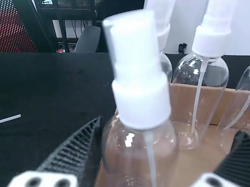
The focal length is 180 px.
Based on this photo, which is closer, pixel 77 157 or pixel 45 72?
pixel 77 157

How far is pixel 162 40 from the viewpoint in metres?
0.123

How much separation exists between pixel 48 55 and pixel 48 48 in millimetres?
101

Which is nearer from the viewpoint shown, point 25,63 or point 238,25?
point 25,63

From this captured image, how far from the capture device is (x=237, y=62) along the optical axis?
0.295 metres

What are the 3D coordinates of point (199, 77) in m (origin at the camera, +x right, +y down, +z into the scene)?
(0.060, -0.011, 0.138)

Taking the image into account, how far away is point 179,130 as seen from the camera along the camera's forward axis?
187 mm

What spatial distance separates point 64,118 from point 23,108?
5.8 cm

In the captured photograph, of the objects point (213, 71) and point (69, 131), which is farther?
point (69, 131)

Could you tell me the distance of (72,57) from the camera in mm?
312

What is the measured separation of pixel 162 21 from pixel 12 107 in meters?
0.212

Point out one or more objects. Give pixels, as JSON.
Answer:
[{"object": "capped bottle", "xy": [136, 101]}]

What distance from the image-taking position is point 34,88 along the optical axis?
253mm

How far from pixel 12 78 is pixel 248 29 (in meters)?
0.919

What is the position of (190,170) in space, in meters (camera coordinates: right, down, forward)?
(0.062, 0.073, 0.164)

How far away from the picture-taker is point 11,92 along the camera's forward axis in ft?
0.814

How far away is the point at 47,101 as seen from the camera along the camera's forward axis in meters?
0.234

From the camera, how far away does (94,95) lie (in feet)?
0.792
